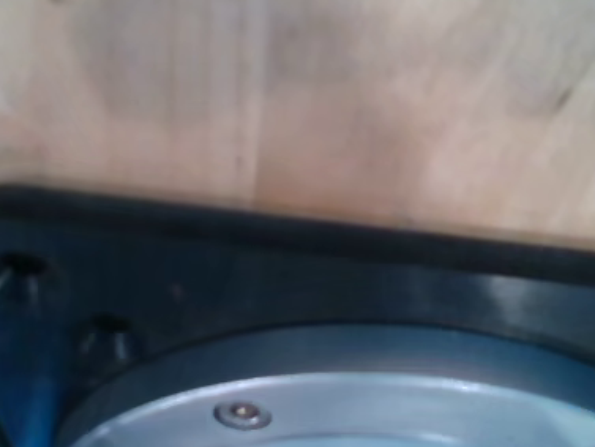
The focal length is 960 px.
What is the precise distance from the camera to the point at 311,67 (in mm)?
113

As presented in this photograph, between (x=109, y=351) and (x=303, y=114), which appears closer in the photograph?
(x=303, y=114)

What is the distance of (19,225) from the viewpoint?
12.8cm

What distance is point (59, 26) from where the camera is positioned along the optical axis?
110mm

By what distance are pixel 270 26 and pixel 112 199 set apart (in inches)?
1.41

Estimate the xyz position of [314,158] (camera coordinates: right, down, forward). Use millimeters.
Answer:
(2, -8, 123)

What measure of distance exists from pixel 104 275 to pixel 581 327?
2.65 inches

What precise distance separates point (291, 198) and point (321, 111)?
15mm

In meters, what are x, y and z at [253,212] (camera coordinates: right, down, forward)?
(-0.006, -0.002, 0.131)

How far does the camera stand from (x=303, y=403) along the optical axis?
0.451 feet

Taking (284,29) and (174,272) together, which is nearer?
(284,29)

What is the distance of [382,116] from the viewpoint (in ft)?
0.39

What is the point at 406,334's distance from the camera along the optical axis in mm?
132

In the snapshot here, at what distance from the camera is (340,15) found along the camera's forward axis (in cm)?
10.8

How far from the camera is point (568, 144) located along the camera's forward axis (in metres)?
0.12

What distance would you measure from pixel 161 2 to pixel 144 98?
0.047 feet

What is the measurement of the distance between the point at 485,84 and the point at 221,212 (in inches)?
1.53

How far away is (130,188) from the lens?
0.13 m

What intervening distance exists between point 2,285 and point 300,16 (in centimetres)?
6.0

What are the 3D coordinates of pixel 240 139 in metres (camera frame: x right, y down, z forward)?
(-0.007, -0.011, 0.122)

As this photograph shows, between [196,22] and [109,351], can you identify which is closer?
[196,22]
